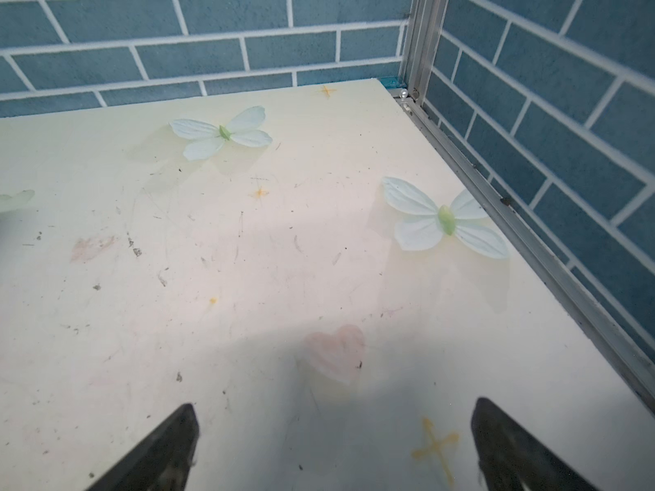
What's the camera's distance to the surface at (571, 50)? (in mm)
About 227 millimeters

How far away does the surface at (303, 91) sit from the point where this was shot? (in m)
About 0.402 meters

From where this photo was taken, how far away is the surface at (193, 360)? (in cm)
About 17.1 centimeters

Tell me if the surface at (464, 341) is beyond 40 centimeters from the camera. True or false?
False

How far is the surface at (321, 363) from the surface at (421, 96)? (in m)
About 0.394 meters

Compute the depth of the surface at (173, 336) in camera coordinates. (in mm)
About 180 millimeters

